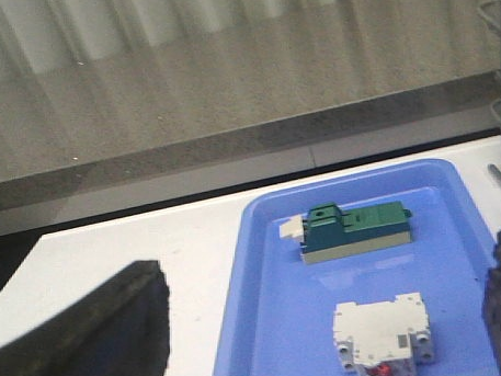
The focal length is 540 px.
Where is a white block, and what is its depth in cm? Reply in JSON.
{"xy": [385, 337], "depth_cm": 42.0}
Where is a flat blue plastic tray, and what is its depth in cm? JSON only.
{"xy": [261, 367], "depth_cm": 47.0}
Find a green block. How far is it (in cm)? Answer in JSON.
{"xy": [352, 231], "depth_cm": 56.5}
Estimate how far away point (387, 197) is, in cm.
65.9
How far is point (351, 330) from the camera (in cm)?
43.3
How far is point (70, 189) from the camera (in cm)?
76.0
